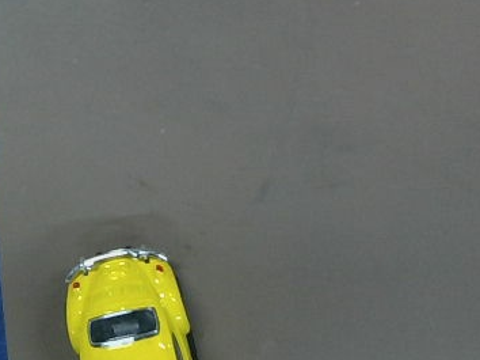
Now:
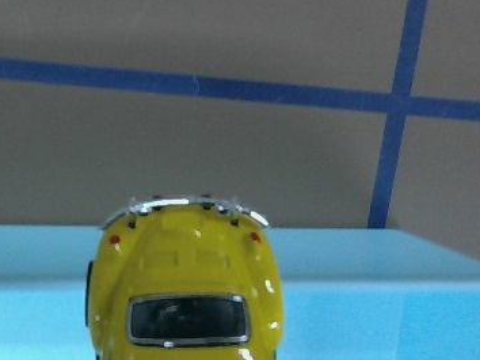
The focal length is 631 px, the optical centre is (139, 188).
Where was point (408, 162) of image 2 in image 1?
out of view
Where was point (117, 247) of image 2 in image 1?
moved
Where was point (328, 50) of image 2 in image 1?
out of view
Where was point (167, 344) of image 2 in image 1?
moved
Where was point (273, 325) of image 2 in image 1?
moved
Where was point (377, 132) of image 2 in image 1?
out of view
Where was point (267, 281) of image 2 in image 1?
moved
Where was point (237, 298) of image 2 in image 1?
moved
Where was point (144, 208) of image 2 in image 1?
moved
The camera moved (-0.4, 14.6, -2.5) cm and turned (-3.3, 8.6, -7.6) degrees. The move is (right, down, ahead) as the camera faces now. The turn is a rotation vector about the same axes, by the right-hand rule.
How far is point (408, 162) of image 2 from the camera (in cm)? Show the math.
In image 1: out of view, so can't triangulate
Depth by eye: about 32.0 cm
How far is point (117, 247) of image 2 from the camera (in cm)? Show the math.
In image 1: it moved, so can't triangulate
Depth by eye: about 14.6 cm
